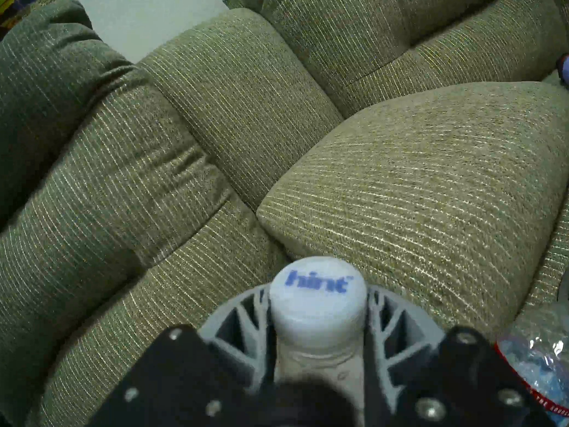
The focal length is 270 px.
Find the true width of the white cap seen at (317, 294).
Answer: 3.6 centimetres
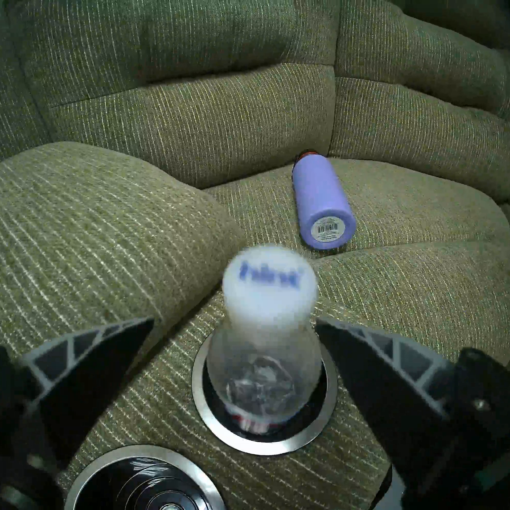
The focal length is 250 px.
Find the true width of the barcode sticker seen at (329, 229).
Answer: 4.5 centimetres
